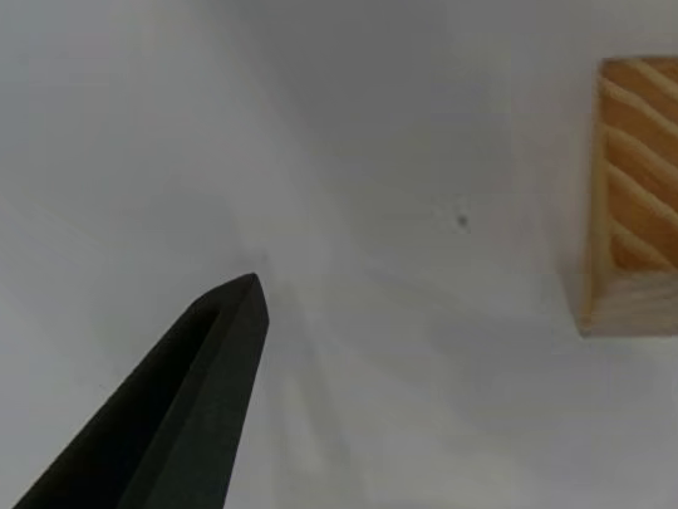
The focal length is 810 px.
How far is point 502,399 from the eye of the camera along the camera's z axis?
0.149m

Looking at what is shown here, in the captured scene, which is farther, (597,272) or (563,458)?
(563,458)

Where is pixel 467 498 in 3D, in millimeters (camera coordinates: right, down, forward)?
(26, 49, 159)

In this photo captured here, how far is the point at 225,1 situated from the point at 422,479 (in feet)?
0.303

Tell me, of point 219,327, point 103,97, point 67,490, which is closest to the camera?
point 67,490

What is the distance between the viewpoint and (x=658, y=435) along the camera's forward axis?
0.489 ft

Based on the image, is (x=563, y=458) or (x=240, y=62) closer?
(x=240, y=62)

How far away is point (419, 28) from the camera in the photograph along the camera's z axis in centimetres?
12.6

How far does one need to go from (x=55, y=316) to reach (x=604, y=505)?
10.9cm

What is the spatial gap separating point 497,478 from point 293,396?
1.71 inches

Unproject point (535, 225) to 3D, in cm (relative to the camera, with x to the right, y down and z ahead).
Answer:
(3.3, -0.5, 13.5)

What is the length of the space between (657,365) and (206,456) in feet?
0.280

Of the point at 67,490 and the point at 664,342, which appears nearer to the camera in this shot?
the point at 67,490

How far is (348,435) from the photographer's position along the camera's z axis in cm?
15.6

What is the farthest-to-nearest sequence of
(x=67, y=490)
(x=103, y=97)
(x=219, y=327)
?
(x=103, y=97) → (x=219, y=327) → (x=67, y=490)

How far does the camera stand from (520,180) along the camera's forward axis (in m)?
0.133

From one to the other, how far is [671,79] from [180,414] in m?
0.083

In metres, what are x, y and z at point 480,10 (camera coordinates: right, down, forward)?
(0.021, -0.036, 0.124)

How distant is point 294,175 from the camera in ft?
0.450

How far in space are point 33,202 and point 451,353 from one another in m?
0.072

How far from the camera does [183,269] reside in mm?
146

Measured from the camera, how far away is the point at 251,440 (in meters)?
0.159

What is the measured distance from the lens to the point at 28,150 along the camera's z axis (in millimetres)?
141
